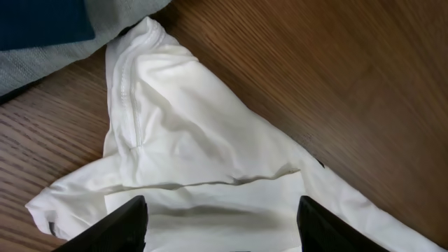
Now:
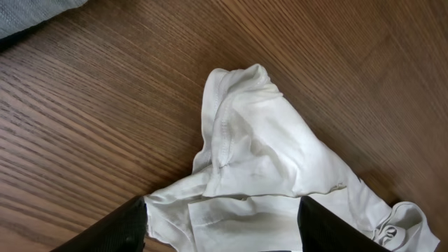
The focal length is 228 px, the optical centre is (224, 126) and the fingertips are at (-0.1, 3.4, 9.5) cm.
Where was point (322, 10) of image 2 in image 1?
[306, 46]
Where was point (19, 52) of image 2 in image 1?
[30, 95]
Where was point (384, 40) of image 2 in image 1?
[367, 70]
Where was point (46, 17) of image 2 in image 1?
[57, 68]
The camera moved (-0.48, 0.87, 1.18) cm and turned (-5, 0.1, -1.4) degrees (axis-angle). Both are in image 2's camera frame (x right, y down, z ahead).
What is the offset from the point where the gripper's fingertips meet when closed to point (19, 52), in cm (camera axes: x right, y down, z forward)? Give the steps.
In image 1: (30, 95)
Lens distortion: small
With the camera's turn undone = (30, 95) rotated by (5, -0.1, 1.4) degrees = (27, 70)
Disparity in y = 70 - 52 = 18 px
Pixels from centre = 70 - 126 = -56 px
Depth = (focal length * move down - pixels from centre * move ahead) / disparity = (228 * 0.87 - (-56) * 1.18) / 18 = (198.36 - (-66.08)) / 18 = 264.44 / 18 = 14.7 cm
Right of the camera ~ -13.4 cm
Down from the camera ~ -4.9 cm
Offset = (right, down, depth) - fingertips = (-13.4, -4.9, 14.7) - (-0.1, 3.4, 9.5) = (-13.3, -8.3, 5.2) cm
If I closed now, would that point be between the fingertips? no
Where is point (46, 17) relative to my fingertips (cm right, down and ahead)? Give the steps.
In image 1: (57, 68)
Lens distortion: small
With the camera's turn undone = (57, 68) rotated by (5, -0.1, 1.4) degrees = (54, 42)
Disparity in y = 42 - 17 = 25 px
Pixels from centre = 42 - 126 = -84 px
Depth = (focal length * move down - pixels from centre * move ahead) / disparity = (228 * 0.87 - (-84) * 1.18) / 25 = (198.36 - (-99.12)) / 25 = 297.48 / 25 = 11.9 cm
Right of the camera ~ -9.4 cm
Down from the camera ~ -5.8 cm
Offset = (right, down, depth) - fingertips = (-9.4, -5.8, 11.9) - (-0.1, 3.4, 9.5) = (-9.3, -9.2, 2.4) cm
If I closed now, would that point be between the fingertips? no
